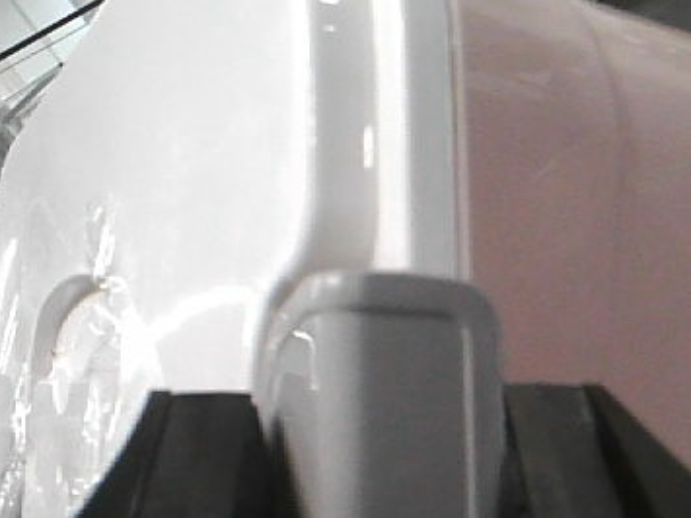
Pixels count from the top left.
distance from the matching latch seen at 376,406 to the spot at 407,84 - 0.04 m
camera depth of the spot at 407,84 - 0.11 m
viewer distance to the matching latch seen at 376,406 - 0.10 m
